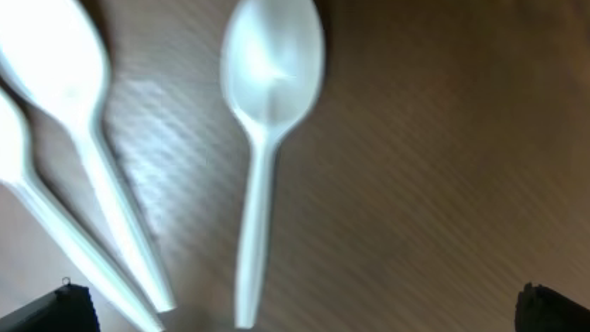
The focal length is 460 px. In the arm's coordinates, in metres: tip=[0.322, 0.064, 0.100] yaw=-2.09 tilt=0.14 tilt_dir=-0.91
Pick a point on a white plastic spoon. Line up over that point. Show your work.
White plastic spoon: at (37, 33)
Spot straight below the gripper: (284, 146)
Offset right in the picture: about -0.095 m
Offset up in the picture: about 0.048 m
Picture right, in the arm's axes = (cos(yaw), sin(yaw)) = (cos(-2.09), sin(-2.09)) = (-0.496, -0.868)
Picture up, in the arm's axes = (-sin(yaw), cos(yaw)) = (0.868, -0.496)
Move = offset right * picture right + offset up * picture up = -0.095 * (-0.496, -0.868) + 0.048 * (0.868, -0.496) = (0.089, 0.059) m
Goal = tip + move = (0.322, 0.064) + (0.089, 0.059) = (0.411, 0.123) m
Length of the move = sqrt(0.089^2 + 0.059^2) = 0.107 m
Lined up before moving (within 0.02 m)? 0.107 >= 0.02, so no
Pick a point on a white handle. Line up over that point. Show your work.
White handle: at (85, 252)
Spot straight below the gripper: (284, 146)
Offset right in the picture: about -0.093 m
Offset up in the picture: about -0.052 m
Picture right, in the arm's axes = (cos(yaw), sin(yaw)) = (cos(-2.09), sin(-2.09)) = (-0.496, -0.868)
Picture up, in the arm's axes = (-sin(yaw), cos(yaw)) = (0.868, -0.496)
Move = offset right * picture right + offset up * picture up = -0.093 * (-0.496, -0.868) + (-0.052) * (0.868, -0.496) = (0.001, 0.107) m
Goal = tip + move = (0.322, 0.064) + (0.001, 0.107) = (0.323, 0.171) m
Length of the move = sqrt(0.001^2 + 0.107^2) = 0.107 m
Lined up before moving (within 0.02 m)? 0.107 >= 0.02, so no
